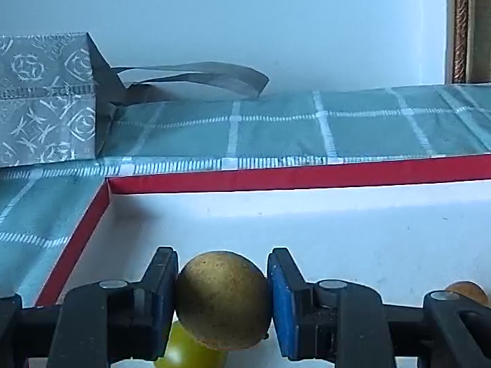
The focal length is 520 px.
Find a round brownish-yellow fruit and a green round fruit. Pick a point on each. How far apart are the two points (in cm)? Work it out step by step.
Round brownish-yellow fruit: at (221, 295), depth ≈ 12.3 cm
Green round fruit: at (191, 363), depth ≈ 21.4 cm
Difference in the image plane ≈ 6.3 cm
Depth difference = 21.4 − 12.3 = 9.1 cm
Straight-line distance = √(difference in the image plane² + depth difference²) = √(6.3² + 9.1²) = 11.1 cm
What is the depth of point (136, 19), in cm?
72.9
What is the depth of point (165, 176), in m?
0.371
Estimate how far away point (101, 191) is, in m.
0.358
